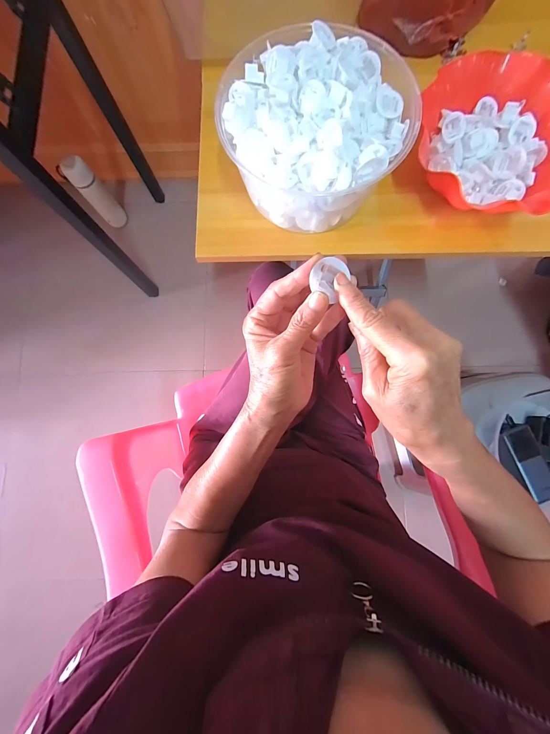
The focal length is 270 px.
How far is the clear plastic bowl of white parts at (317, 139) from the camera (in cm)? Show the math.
Edge pixels: (317, 19), (317, 233)
True span: about 27.7 cm
Span in the image = 233 - 19 = 214 px
Depth = focal length * true span / span in the image = 270 * 27.7 / 214 = 34.9 cm
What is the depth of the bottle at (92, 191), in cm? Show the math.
Edge pixels: (63, 159), (126, 223)
True span: about 28.0 cm
Span in the image = sqrt((126 - 63)^2 + (223 - 159)^2) = 90 px
Depth = focal length * true span / span in the image = 270 * 28.0 / 90 = 84.0 cm
